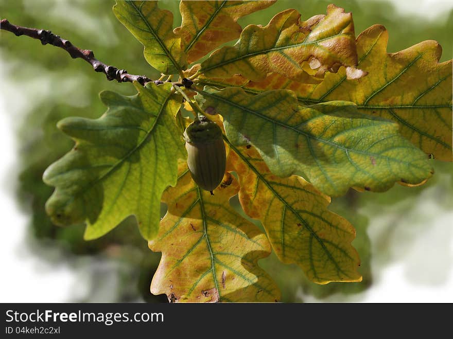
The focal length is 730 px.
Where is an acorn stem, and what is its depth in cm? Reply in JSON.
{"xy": [190, 102], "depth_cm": 26.9}
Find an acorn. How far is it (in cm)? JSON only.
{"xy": [205, 153], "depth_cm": 27.3}
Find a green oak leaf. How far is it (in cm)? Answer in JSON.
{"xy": [318, 140], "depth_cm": 25.5}
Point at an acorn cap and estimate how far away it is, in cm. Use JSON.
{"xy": [202, 131], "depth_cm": 27.4}
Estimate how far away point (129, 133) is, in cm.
24.8
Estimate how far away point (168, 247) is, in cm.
30.6
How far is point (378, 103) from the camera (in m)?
0.29
